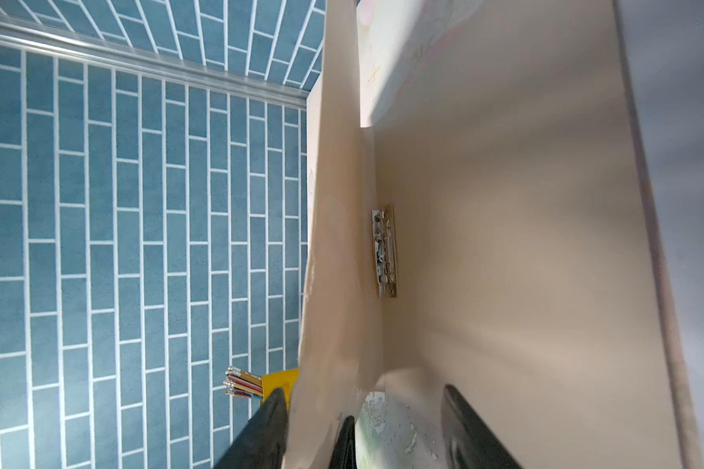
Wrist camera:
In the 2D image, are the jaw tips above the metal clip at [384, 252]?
No.
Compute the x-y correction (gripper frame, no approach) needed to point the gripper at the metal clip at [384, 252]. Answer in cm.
Right 3.3 centimeters, down 6.0 centimeters.
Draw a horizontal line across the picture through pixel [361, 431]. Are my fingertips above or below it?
Above.
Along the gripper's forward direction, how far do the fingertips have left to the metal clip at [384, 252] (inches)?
8.5 inches.
